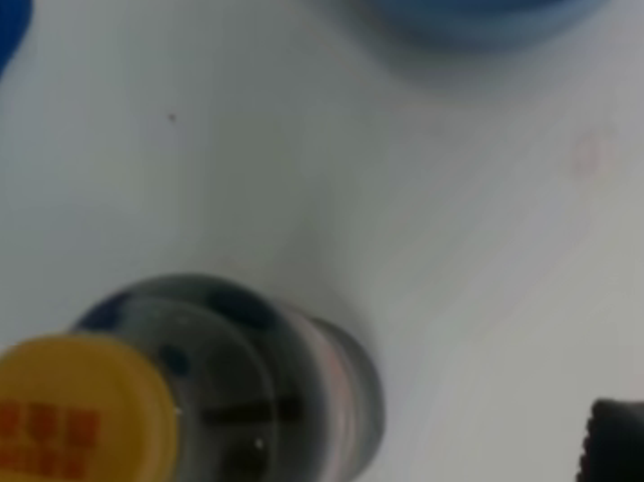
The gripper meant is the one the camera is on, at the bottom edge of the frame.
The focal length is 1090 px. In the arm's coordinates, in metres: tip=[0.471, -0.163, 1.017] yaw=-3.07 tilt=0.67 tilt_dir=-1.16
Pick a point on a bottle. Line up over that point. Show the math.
Bottle: at (177, 445)
Going straight down, the gripper lands at: (282, 467)
Gap right in the picture ≈ -0.012 m
Gap up in the picture ≈ 0.004 m
Picture right, in the arm's axes = (cos(yaw), sin(yaw)) = (cos(-3.07), sin(-3.07)) = (-0.997, -0.072)
Picture up, in the arm's axes = (-sin(yaw), cos(yaw)) = (0.072, -0.997)
Move = gap right · picture right + gap up · picture up = -0.012 · (-0.997, -0.072) + 0.004 · (0.072, -0.997) = (0.012, -0.003) m
Goal = tip + move = (0.471, -0.163) + (0.012, -0.003) = (0.483, -0.166) m
Length of the move = √(0.012² + (-0.003)²) = 0.012 m
Lined up before moving (within 0.02 m)? 0.012 < 0.02, so yes
